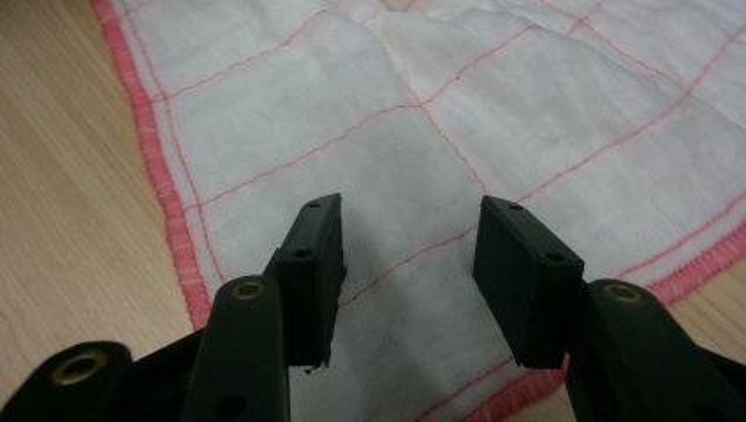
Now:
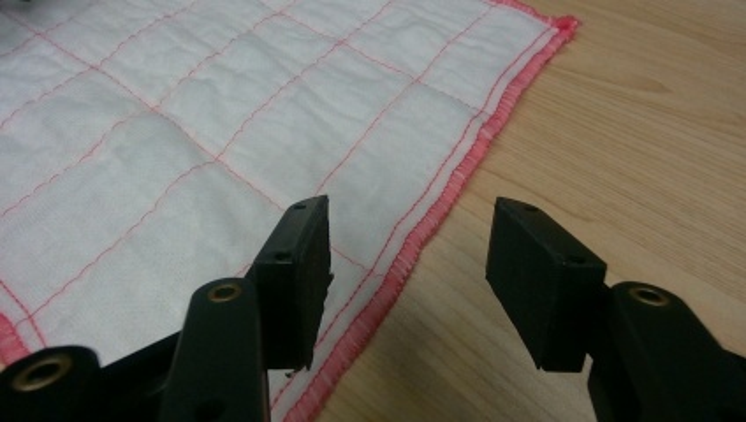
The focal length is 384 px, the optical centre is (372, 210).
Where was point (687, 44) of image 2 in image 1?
out of view
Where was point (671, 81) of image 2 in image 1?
out of view
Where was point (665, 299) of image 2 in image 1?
on the gripper
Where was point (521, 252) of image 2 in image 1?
on the gripper
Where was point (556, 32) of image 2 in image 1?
out of view
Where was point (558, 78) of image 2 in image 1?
out of view
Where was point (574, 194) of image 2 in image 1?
out of view
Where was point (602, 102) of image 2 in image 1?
out of view
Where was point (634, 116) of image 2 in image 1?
out of view
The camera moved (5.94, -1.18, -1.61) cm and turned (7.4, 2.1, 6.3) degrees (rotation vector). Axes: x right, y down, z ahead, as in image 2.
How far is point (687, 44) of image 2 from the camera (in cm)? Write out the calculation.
Same point in image 1: out of view, so can't triangulate
Depth ≈ 20.4 cm
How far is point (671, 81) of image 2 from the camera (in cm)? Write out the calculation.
Same point in image 1: out of view, so can't triangulate
Depth ≈ 18.9 cm
